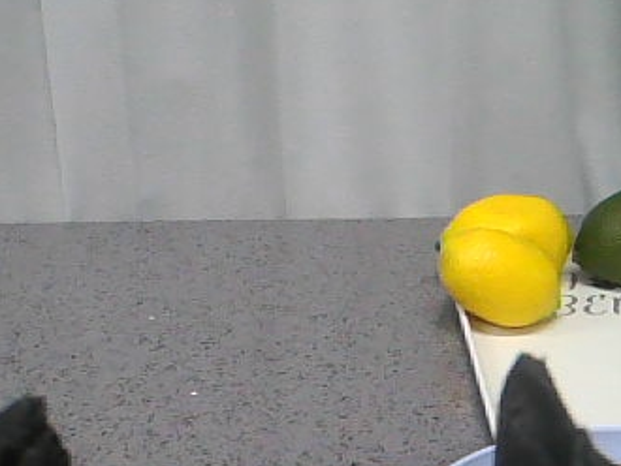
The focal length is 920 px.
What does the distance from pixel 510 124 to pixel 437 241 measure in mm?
116

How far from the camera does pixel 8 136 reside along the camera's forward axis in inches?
29.61

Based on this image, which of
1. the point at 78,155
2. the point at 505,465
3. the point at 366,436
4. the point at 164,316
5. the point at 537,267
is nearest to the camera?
the point at 505,465

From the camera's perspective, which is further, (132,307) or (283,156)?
(283,156)

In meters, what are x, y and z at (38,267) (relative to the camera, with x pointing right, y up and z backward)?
(-0.207, -0.027, -0.701)

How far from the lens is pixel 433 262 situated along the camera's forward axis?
696 mm

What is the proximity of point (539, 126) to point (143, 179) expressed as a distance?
1.077 feet

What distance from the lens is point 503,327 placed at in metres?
0.585

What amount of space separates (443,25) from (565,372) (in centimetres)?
31.1

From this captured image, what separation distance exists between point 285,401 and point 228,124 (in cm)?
30.9

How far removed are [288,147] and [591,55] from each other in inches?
9.87

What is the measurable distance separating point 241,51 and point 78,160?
0.163m

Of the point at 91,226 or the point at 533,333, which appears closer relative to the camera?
the point at 533,333

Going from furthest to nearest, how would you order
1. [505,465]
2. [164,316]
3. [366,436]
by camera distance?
[164,316] > [366,436] > [505,465]

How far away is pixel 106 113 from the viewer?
2.451 ft

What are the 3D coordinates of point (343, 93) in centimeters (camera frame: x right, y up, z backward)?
(2.7, 11.3, -75.2)

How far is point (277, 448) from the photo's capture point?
0.472 metres

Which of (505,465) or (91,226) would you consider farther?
(91,226)

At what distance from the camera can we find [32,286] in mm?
669

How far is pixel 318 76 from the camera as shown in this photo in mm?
747

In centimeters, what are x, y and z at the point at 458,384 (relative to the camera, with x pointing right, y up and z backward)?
(8.5, -8.7, -52.8)

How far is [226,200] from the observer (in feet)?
2.569

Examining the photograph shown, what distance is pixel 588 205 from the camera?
0.790m
